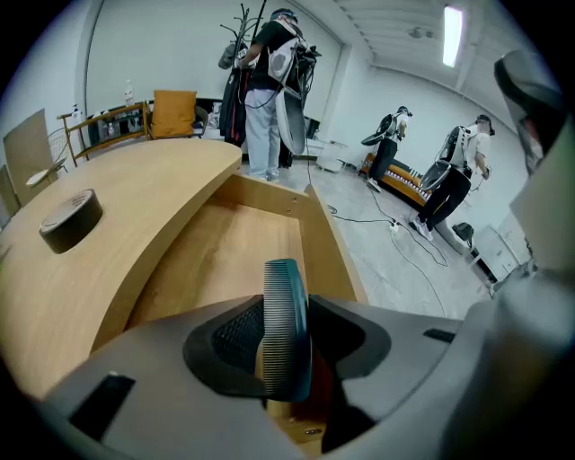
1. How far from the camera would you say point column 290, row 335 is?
~7.9 cm
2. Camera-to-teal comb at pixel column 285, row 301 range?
~9.5 cm
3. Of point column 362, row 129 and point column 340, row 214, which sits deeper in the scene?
point column 362, row 129
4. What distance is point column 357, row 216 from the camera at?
~116.4 cm
